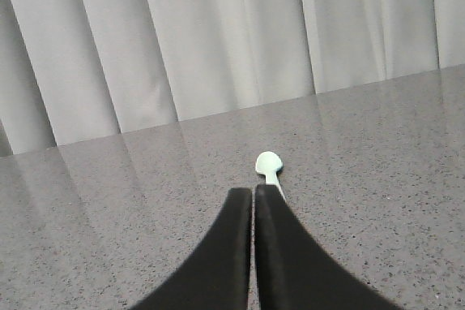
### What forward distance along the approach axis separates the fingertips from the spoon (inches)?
12.7

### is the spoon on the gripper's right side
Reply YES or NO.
YES.

